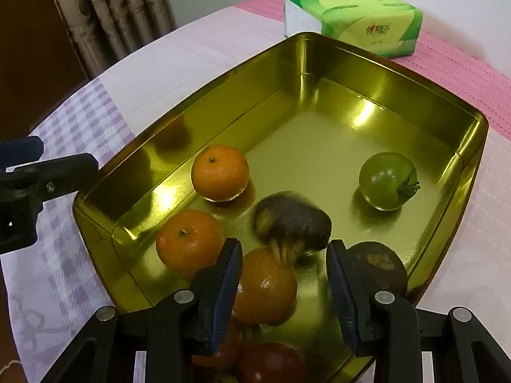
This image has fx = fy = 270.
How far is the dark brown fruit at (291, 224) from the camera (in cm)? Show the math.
Physical span ~ 3.0 cm
Endpoints: (272, 252), (308, 200)
Apparent span = sqrt((308 - 272)**2 + (252 - 200)**2) = 63 px
Distance from the camera = focal length * physical span / apparent span = 270 * 3.0 / 63 = 12.9 cm
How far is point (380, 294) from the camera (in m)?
0.08
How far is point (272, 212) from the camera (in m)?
0.12
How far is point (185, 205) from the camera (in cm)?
17.9
